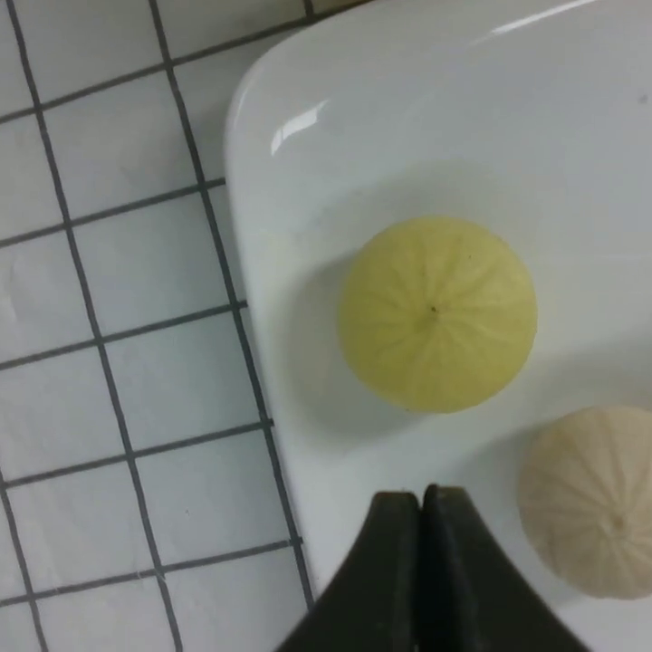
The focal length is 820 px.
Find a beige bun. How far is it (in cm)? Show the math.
Position in the image: (618, 500)
Endpoints: (618, 407), (618, 599)
Size in pixels = 599 - 407 = 192 px
Actual size: about 4.8 cm
Depth = focal length * actual size / size in pixels = 820 * 4.8 / 192 = 20.5 cm
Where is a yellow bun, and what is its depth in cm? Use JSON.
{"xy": [436, 313], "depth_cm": 20.5}
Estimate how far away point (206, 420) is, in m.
0.266
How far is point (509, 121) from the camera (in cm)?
23.5
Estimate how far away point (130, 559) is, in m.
0.273
